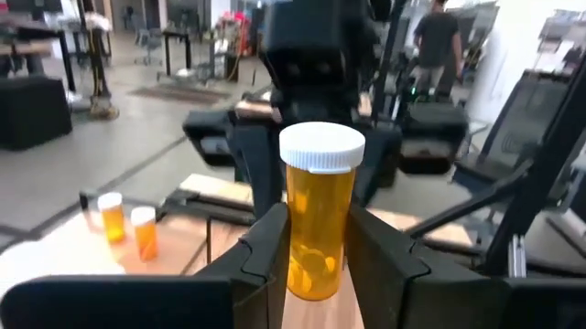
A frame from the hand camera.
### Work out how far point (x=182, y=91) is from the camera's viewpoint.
It's about 491.3 centimeters away.

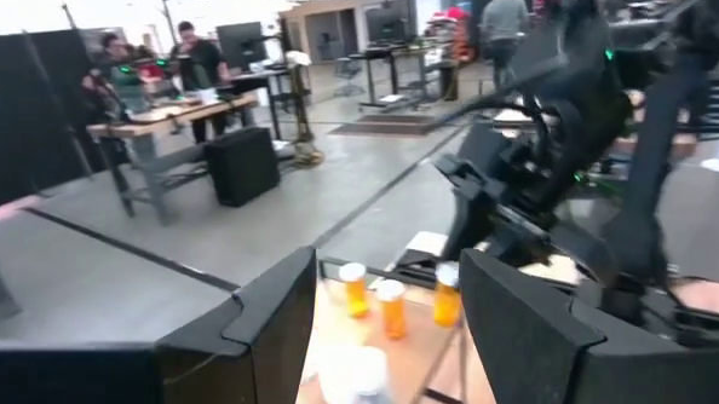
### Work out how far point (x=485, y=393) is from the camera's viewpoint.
It's about 51.8 centimeters away.

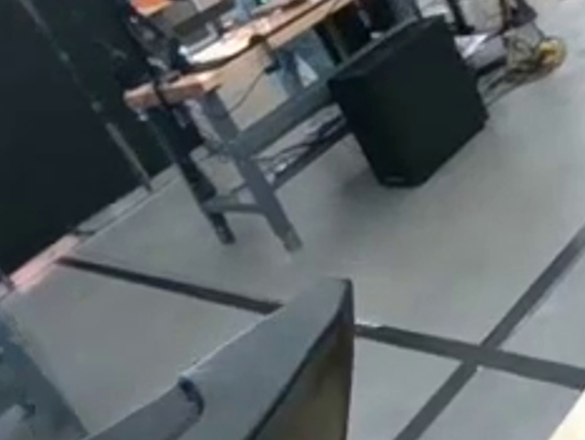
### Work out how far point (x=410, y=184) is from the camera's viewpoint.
It's about 346.6 centimeters away.

